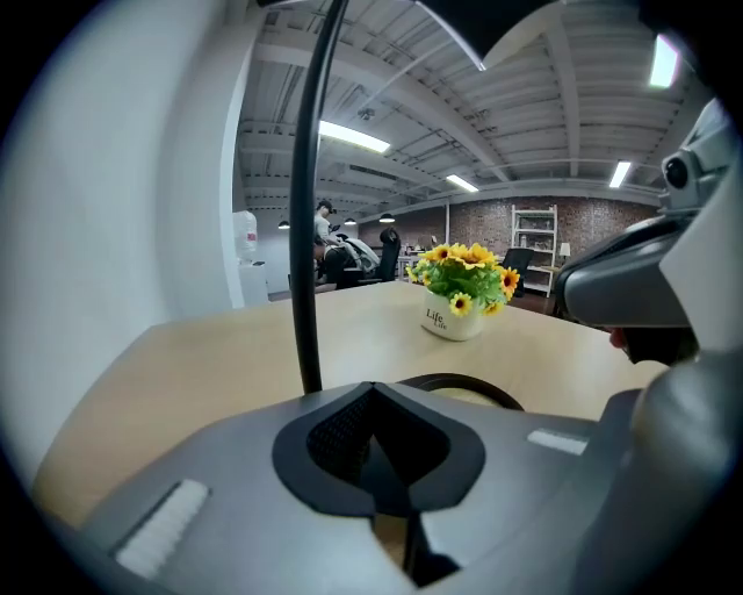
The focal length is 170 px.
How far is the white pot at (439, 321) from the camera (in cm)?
30.4
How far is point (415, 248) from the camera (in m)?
3.925
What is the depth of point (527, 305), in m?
2.519
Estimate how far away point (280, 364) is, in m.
0.227
